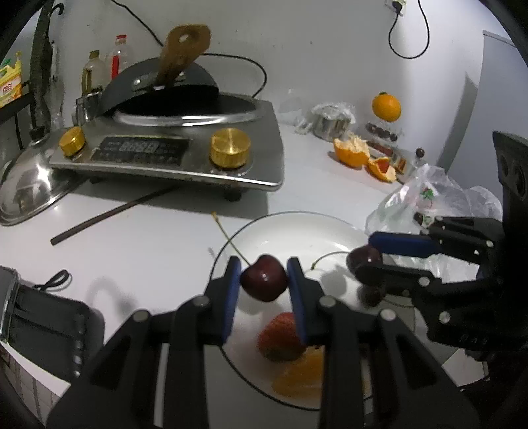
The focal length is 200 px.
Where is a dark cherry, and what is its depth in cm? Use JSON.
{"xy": [263, 278], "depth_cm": 10.4}
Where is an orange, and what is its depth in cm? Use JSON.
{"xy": [386, 107], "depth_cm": 45.2}
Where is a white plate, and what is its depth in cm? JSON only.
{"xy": [290, 228], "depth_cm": 20.3}
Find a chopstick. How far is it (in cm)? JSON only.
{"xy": [111, 213], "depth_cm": 19.8}
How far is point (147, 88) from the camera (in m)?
0.247
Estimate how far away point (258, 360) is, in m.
0.110
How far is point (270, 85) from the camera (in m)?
0.532
